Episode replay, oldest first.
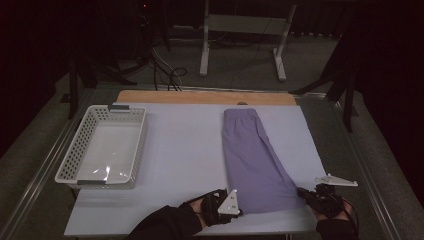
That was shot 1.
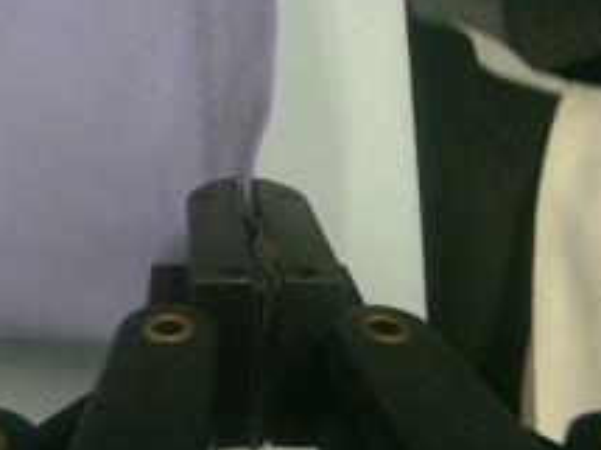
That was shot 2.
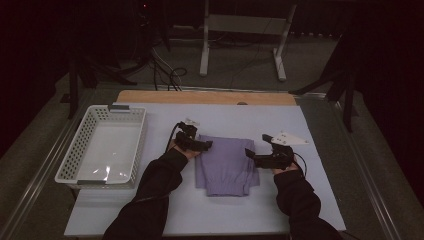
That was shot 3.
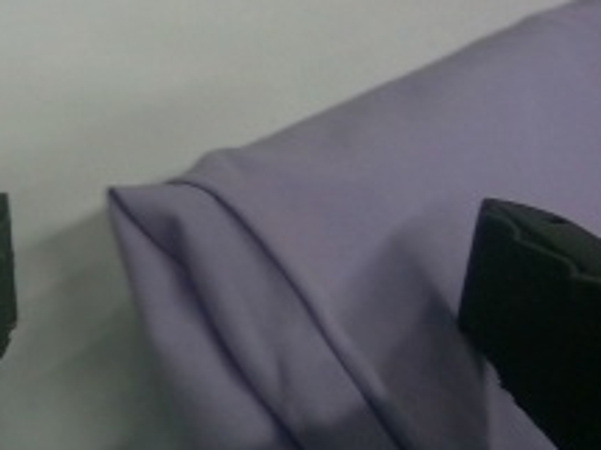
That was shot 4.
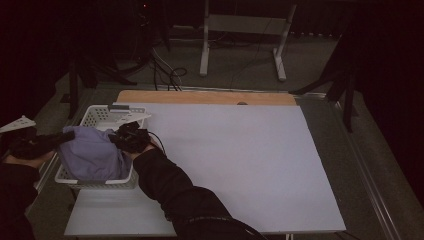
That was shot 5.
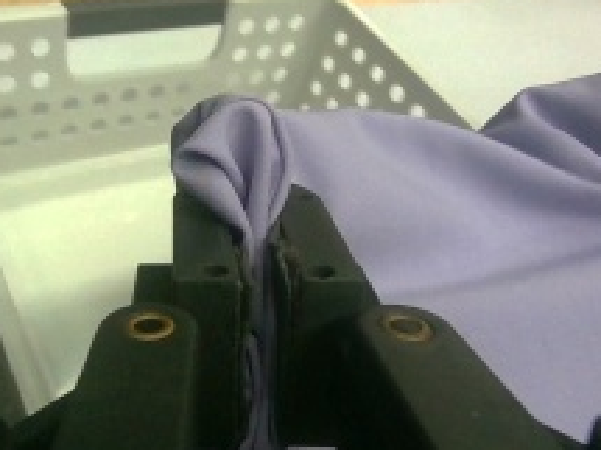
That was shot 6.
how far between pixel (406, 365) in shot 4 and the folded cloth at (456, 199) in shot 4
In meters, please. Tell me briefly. About 0.046 meters.
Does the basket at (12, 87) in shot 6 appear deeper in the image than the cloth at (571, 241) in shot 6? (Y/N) Y
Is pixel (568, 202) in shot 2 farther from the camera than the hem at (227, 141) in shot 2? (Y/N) Y
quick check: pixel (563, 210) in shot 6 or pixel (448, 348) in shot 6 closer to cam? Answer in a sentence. It looks like pixel (448, 348) in shot 6 is nearer.
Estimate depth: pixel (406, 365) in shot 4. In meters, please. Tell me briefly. About 0.105 meters.
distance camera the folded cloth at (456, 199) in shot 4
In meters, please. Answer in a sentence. I'd say 0.137 meters.
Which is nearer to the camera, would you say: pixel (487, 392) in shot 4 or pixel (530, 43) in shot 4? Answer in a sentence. Pixel (487, 392) in shot 4 is closer to the camera.
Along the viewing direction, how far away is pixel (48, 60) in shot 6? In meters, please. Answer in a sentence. That's 0.242 meters.
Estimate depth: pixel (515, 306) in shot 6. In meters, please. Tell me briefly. About 0.127 meters from the camera.
